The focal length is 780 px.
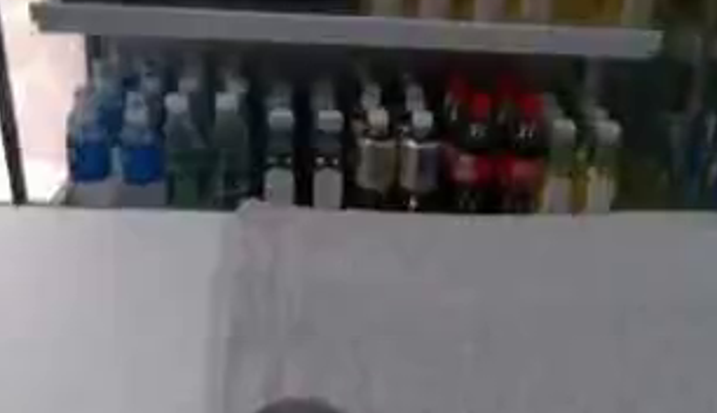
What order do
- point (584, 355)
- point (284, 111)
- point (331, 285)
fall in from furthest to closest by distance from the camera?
point (284, 111) → point (331, 285) → point (584, 355)

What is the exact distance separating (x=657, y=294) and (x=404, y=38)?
2.651ft

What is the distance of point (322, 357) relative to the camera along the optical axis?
0.947 ft

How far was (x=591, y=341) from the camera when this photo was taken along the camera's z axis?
1.016ft

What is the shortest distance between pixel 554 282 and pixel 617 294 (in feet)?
0.09

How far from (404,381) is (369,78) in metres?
1.07

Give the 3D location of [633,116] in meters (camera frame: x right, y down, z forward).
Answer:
(0.434, -0.141, 1.233)

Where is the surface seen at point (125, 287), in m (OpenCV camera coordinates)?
(-0.098, 0.034, 0.323)

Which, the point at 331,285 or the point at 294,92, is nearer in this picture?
the point at 331,285

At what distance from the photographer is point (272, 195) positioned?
1193mm

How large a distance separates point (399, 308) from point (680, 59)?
92.6 cm

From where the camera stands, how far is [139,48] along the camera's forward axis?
1.33 meters

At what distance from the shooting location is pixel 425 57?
1.34 metres

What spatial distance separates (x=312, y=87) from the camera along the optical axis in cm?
128.6

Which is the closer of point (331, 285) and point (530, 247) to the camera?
point (331, 285)

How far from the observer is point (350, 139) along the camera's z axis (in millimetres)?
1210

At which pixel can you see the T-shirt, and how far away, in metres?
[582,329], 0.316 metres

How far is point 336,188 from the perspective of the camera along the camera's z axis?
1198 mm
